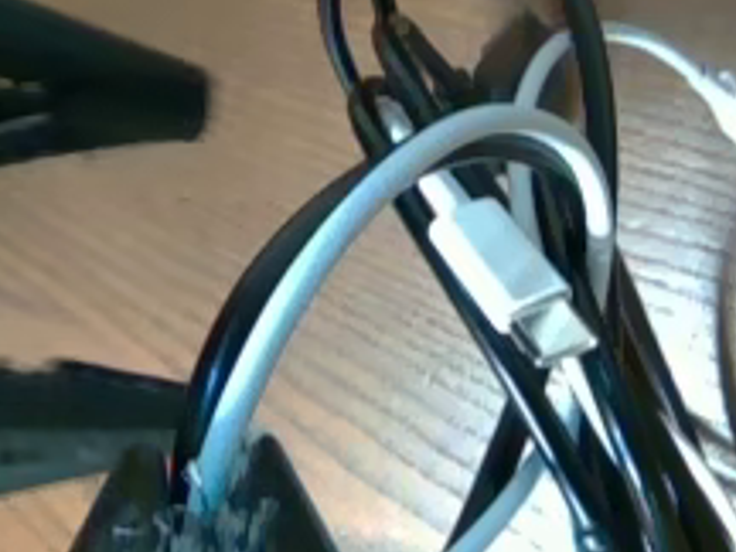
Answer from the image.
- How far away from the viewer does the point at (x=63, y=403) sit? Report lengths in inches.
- roughly 5.3 inches
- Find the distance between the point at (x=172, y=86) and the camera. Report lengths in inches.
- roughly 6.5 inches
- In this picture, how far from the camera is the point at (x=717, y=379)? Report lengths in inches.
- roughly 9.9 inches
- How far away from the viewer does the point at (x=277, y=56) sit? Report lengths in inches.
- roughly 11.9 inches
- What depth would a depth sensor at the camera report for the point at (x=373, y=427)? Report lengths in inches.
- roughly 12.1 inches
